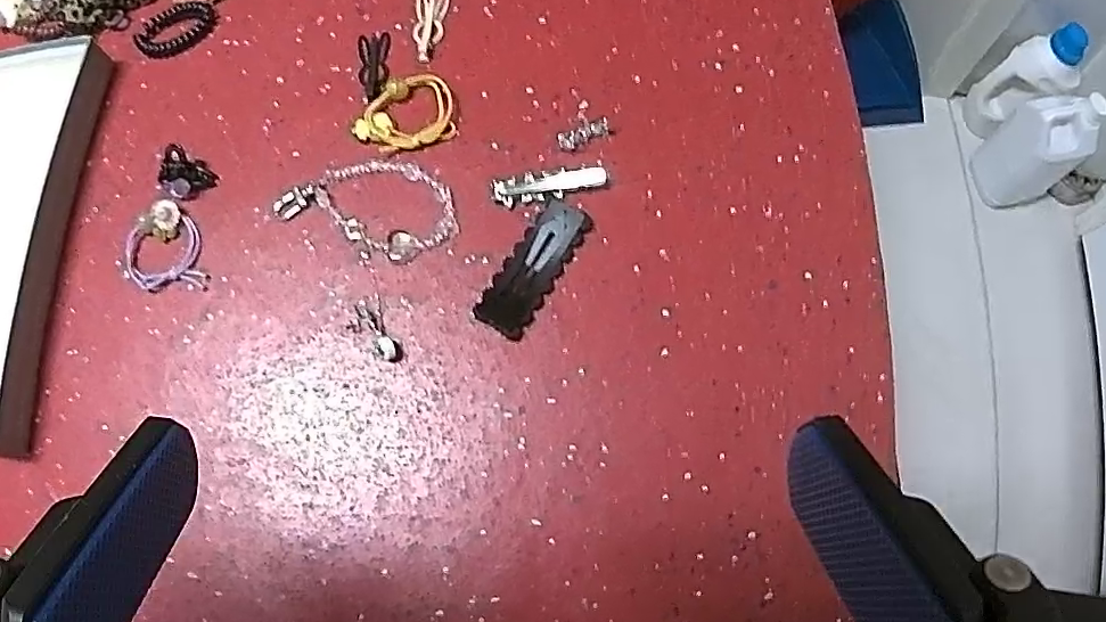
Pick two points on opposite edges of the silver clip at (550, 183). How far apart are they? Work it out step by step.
Physical size ~ 6.6 cm
Edges: (491, 196), (607, 172)
Size in the image = sqrt((607 - 491)**2 + (196 - 172)**2) = 118 px
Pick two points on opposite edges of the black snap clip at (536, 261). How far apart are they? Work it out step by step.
Physical size ~ 8.0 cm
Edges: (493, 327), (574, 205)
Size in the image = sqrt((574 - 493)**2 + (327 - 205)**2) = 146 px
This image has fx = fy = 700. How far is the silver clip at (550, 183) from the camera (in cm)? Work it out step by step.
Depth = focal length * physical size / size in the image = 700 * 6.6 / 118 = 39.2 cm
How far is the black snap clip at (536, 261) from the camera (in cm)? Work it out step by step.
Depth = focal length * physical size / size in the image = 700 * 8.0 / 146 = 38.4 cm
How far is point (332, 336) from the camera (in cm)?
37.2
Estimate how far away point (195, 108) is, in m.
0.437
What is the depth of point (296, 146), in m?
0.418
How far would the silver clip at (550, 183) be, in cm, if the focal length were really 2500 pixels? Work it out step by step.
Depth = focal length * physical size / size in the image = 2500 * 6.6 / 118 = 139.8 cm
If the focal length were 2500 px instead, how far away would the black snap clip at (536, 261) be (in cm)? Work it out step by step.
Depth = focal length * physical size / size in the image = 2500 * 8.0 / 146 = 137.0 cm
